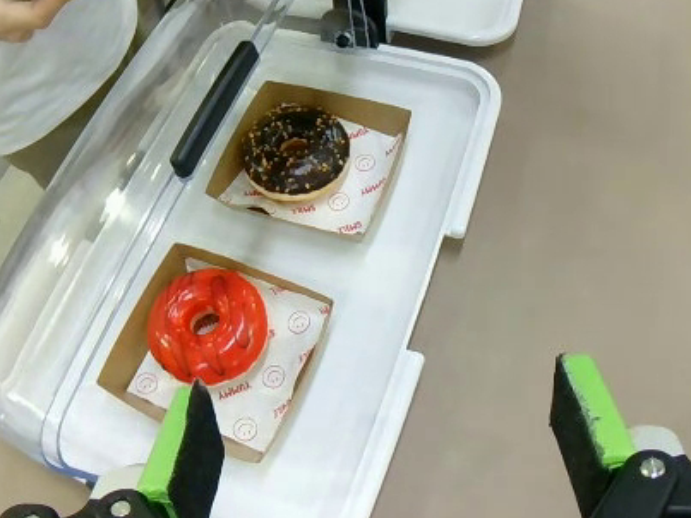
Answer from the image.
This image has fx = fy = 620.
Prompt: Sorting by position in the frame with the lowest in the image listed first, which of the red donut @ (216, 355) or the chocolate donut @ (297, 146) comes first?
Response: the red donut

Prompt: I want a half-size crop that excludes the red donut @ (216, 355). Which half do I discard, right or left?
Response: left

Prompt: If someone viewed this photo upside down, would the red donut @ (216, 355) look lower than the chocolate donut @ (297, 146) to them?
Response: no

